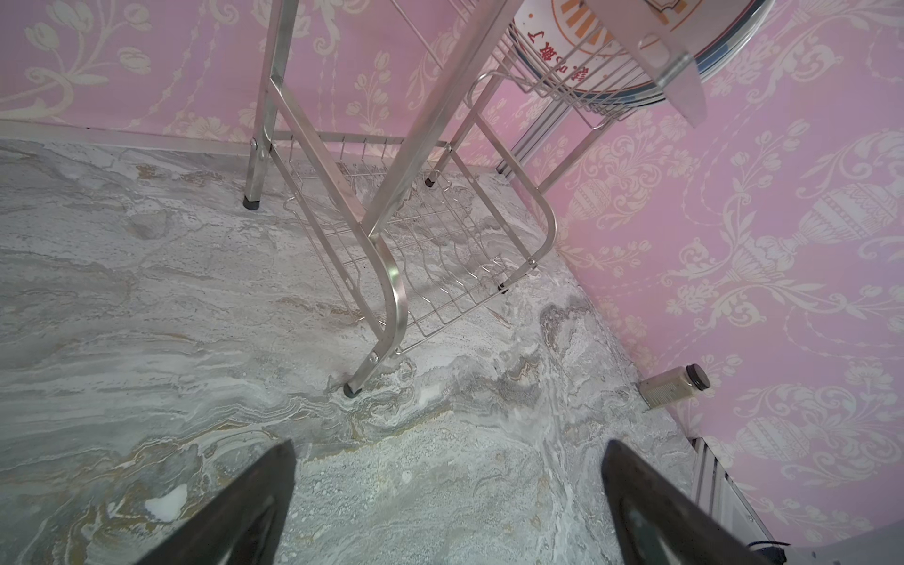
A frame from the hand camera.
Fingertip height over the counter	0.225 meters.
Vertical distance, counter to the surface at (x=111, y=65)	0.054 meters.
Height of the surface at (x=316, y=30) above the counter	0.145 meters.
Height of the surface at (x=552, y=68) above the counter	0.278 meters.
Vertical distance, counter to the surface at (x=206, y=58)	0.083 meters.
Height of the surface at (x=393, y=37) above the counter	0.170 meters.
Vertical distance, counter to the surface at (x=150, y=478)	0.000 meters.
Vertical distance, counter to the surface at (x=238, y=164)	0.000 meters.
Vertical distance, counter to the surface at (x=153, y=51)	0.077 meters.
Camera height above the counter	0.313 meters.
